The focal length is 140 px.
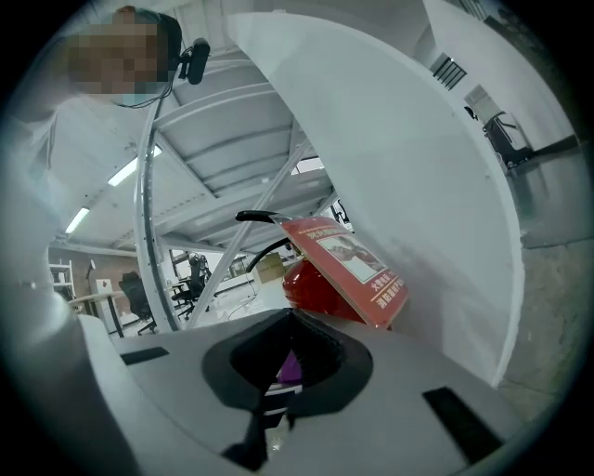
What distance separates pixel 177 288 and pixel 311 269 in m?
2.983

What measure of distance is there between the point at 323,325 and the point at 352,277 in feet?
0.135

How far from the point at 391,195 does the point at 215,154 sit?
775 mm

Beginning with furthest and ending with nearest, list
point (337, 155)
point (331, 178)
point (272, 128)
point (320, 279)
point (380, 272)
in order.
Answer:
point (272, 128) → point (331, 178) → point (337, 155) → point (320, 279) → point (380, 272)

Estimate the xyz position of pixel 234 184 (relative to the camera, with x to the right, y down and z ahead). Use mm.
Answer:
(-415, -384, 897)

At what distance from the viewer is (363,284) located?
9.4 centimetres

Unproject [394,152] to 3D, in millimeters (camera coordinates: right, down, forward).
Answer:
(104, -90, 111)

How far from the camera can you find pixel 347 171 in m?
0.199

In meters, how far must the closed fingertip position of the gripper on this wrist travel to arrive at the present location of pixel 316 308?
0.045

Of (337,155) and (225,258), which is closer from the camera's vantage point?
(337,155)

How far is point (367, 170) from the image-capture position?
160 mm

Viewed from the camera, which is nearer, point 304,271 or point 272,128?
point 304,271

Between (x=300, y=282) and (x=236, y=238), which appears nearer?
(x=300, y=282)

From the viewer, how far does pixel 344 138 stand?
0.557 feet

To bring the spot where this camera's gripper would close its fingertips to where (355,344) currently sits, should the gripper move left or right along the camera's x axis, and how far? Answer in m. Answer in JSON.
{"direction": "right", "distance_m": 0.038}

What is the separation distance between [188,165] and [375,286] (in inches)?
33.54

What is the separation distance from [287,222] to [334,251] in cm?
6.0

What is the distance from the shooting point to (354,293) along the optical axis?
0.290ft

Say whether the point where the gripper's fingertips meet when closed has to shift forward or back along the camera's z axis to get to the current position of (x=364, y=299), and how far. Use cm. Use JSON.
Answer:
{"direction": "back", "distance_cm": 2.0}

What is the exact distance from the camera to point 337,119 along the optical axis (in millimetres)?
163

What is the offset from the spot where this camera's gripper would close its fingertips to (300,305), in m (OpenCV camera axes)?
(0.014, 0.021, 0.042)

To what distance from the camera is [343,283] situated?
9.3 centimetres

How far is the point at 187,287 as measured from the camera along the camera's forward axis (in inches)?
81.12

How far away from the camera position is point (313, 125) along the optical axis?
0.741 feet

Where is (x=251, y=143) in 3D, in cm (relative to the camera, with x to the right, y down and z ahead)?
(-21.5, -49.5, 62.3)

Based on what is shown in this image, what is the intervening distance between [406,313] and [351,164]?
0.241m

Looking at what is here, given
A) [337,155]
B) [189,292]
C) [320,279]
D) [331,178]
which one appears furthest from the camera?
[189,292]
